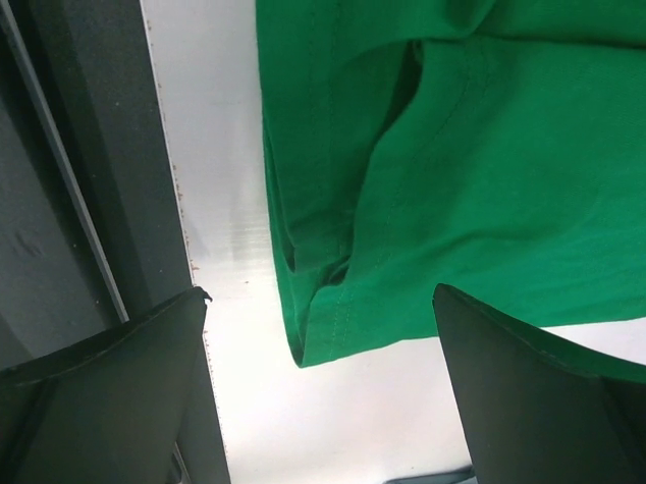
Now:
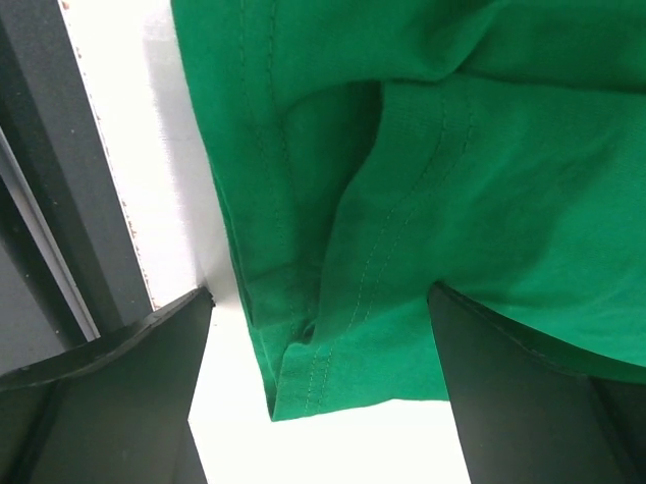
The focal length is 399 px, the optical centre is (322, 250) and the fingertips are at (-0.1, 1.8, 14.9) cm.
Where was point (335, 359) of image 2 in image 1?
[356, 303]
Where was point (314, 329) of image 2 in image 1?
[347, 270]
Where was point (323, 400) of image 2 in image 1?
[345, 343]
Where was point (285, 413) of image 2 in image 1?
[313, 358]
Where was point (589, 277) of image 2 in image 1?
[569, 206]
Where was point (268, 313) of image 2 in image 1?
[308, 257]
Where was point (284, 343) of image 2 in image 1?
[312, 291]
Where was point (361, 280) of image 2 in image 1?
[387, 222]
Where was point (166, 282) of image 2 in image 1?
[204, 243]
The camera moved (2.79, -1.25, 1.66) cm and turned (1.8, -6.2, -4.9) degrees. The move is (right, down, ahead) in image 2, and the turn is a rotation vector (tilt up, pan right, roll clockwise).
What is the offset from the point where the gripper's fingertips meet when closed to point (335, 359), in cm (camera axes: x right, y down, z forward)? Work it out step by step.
Match in image 1: (356, 303)
Lens distortion: small
Without the rotation = (356, 303) rotated by (-1.8, 6.2, 4.9) degrees = (395, 321)
Parallax in x = 395 − 335 = 60 px
Pixels from centre = 395 − 322 = 73 px
Depth = (focal length × move right − pixels from centre × move ahead) ÷ parallax = (399 × 2.79 − 73 × 1.66) ÷ 60 = (1113.21 − 121.18) ÷ 60 = 992.03 ÷ 60 = 16.5 cm
Right of the camera = (x − centre x) × depth ÷ focal length = (335 − 322) × 16.5 ÷ 399 = 0.5 cm
Down from the camera = (y − centre y) × depth ÷ focal length = (359 − 250) × 16.5 ÷ 399 = 4.5 cm
From the fingertips = (right, down, depth) − fingertips = (0.5, 4.5, 16.5) − (-0.1, 1.8, 14.9) = (0.6, 2.7, 1.6) cm
Between the fingers? no
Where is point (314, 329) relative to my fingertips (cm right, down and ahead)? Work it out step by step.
Match in image 1: (347, 270)
Lens distortion: small
Without the rotation = (347, 270) rotated by (-1.8, 6.2, 4.9) degrees = (388, 287)
Parallax in x = 388 − 314 = 74 px
Pixels from centre = 388 − 322 = 66 px
Depth = (focal length × move right − pixels from centre × move ahead) ÷ parallax = (399 × 2.79 − 66 × 1.66) ÷ 74 = (1113.21 − 109.56) ÷ 74 = 1003.65 ÷ 74 = 13.6 cm
Right of the camera = (x − centre x) × depth ÷ focal length = (314 − 322) × 13.6 ÷ 399 = -0.3 cm
Down from the camera = (y − centre y) × depth ÷ focal length = (329 − 250) × 13.6 ÷ 399 = 2.7 cm
From the fingertips = (right, down, depth) − fingertips = (-0.3, 2.7, 13.6) − (-0.1, 1.8, 14.9) = (-0.2, 0.9, -1.3) cm
Between the fingers? yes
